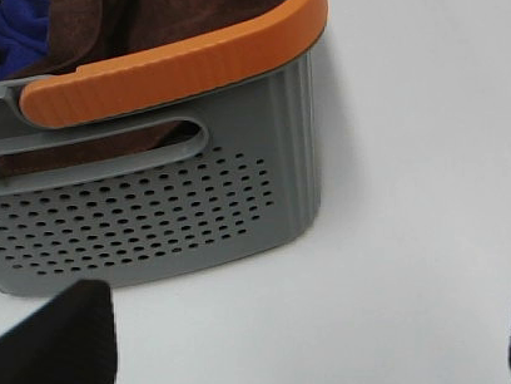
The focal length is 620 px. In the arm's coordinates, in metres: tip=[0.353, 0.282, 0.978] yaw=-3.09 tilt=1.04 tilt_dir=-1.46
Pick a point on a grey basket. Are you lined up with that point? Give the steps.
Grey basket: at (153, 217)
Going straight down, the gripper lands: below the picture
Offset right in the picture: about -0.103 m
Offset up in the picture: about 0.142 m
Picture right, in the arm's axes = (cos(yaw), sin(yaw)) = (cos(-3.09), sin(-3.09)) = (-0.999, -0.052)
Picture up, in the arm's axes = (-sin(yaw), cos(yaw)) = (0.052, -0.999)
Move = offset right * picture right + offset up * picture up = -0.103 * (-0.999, -0.052) + 0.142 * (0.052, -0.999) = (0.110, -0.137) m
New position = tip + move = (0.353, 0.282) + (0.110, -0.137) = (0.463, 0.145) m
Distance to move = sqrt(0.110^2 + (-0.137)^2) = 0.176 m
Lined up (within 0.02 m)? 0.176 >= 0.02, so no
